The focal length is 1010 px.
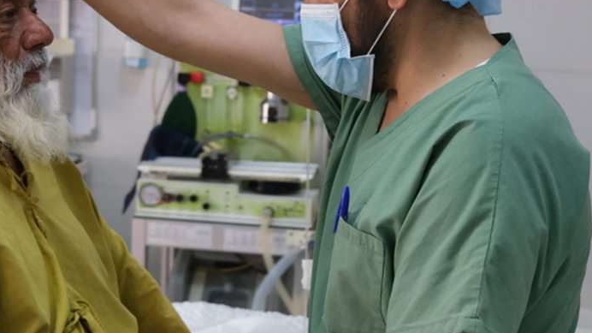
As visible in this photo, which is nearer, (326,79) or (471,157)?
(471,157)

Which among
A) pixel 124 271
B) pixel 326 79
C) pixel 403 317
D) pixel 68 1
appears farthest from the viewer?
pixel 68 1

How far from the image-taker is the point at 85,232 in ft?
5.06

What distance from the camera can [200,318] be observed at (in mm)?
2351

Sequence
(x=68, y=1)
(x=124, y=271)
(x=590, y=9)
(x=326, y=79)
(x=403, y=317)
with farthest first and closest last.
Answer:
1. (x=68, y=1)
2. (x=590, y=9)
3. (x=124, y=271)
4. (x=326, y=79)
5. (x=403, y=317)

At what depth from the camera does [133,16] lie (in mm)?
1545

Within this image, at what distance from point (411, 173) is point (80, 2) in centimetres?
301

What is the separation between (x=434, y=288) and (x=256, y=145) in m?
2.66

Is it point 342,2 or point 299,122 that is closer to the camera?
point 342,2

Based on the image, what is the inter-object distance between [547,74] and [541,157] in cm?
228

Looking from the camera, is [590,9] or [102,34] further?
[102,34]

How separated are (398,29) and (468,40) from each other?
9 cm

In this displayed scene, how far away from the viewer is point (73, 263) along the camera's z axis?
1467mm

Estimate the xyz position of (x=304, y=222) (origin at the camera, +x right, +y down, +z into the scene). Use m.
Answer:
(0.03, 0.19, 3.33)

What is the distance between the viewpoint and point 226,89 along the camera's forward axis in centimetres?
370

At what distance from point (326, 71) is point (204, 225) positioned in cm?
208

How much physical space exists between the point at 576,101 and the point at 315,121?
905 millimetres

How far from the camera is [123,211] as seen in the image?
12.7 feet

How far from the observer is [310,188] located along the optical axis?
11.5 ft

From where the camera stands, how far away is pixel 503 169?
110 cm

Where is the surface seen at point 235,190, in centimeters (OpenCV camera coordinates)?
(-20, 8, 336)

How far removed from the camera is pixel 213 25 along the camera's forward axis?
1.56m

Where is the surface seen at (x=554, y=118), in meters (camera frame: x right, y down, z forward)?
(0.30, -0.05, 1.17)
